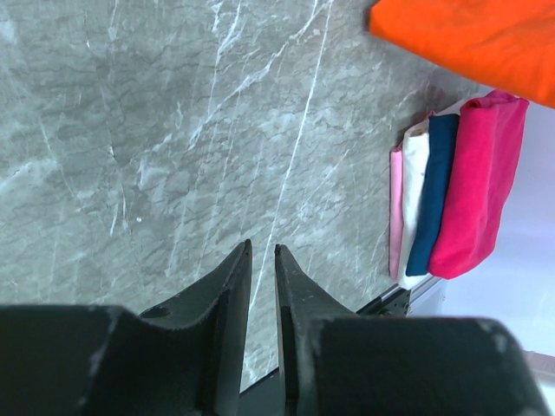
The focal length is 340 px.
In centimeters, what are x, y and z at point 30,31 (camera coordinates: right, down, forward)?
(-13.7, -10.0, 18.7)

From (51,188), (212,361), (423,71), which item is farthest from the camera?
(423,71)

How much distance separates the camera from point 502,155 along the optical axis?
44.4 centimetres

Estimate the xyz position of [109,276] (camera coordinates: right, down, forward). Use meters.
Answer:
(-0.128, 0.051, 0.259)

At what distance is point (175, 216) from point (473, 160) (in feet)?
1.09

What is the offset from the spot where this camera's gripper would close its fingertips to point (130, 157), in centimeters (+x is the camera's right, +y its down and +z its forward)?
(-9.8, -5.6, 9.3)

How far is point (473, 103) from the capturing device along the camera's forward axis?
14.99 inches

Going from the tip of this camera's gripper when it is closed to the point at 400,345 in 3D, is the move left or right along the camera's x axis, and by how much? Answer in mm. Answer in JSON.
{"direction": "right", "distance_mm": 18}

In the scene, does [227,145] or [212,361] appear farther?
[227,145]

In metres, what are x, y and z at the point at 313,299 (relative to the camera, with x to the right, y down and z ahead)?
(0.009, 0.023, 0.086)

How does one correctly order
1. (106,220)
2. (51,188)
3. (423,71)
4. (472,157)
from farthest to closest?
1. (423,71)
2. (472,157)
3. (106,220)
4. (51,188)

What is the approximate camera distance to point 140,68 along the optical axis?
0.750 ft

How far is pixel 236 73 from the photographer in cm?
27.5

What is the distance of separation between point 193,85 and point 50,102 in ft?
0.31

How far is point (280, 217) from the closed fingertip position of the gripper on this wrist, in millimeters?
210

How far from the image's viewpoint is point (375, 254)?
512mm

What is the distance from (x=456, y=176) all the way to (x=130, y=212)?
0.36 metres

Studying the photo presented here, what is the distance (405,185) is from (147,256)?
0.34 meters

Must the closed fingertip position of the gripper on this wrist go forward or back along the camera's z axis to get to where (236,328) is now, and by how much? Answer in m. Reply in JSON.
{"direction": "back", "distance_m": 0.049}

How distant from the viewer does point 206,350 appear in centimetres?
6.0

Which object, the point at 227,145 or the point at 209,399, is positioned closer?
the point at 209,399

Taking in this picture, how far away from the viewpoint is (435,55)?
0.32m

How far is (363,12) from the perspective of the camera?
1.134ft

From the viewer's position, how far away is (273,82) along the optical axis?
301 mm

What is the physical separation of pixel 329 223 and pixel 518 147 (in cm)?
30.0

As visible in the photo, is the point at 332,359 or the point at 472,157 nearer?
the point at 332,359
